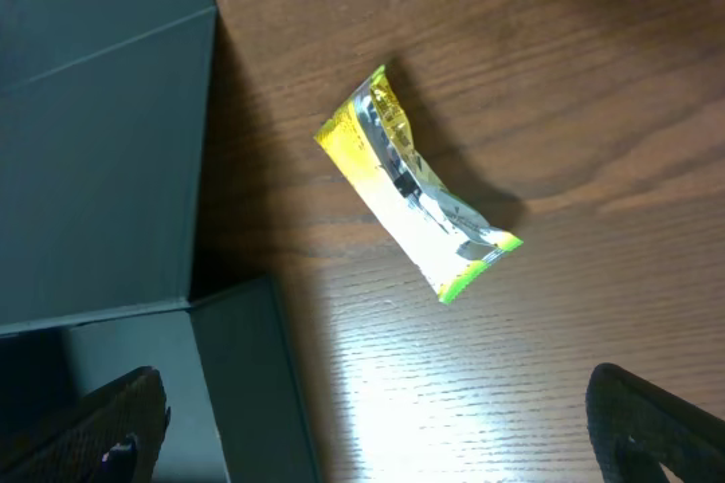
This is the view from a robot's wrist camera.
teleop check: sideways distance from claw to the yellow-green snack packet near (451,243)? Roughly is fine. Right: 0.04 m.
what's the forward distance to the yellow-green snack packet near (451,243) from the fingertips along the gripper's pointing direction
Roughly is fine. 0.12 m.
